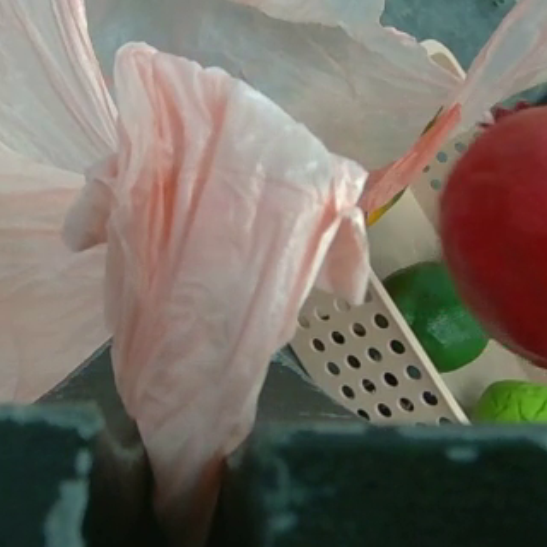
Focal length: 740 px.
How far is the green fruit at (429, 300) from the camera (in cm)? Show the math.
Physical span ≈ 6.6 cm
Endpoints: (408, 266), (469, 363)
Span in the image = sqrt((469 - 408)^2 + (363 - 266)^2) = 115 px
Distance = focal length * physical span / span in the image = 740 * 6.6 / 115 = 42.5 cm
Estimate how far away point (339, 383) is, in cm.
41.0
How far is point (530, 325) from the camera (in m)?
0.187
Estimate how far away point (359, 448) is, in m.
0.032
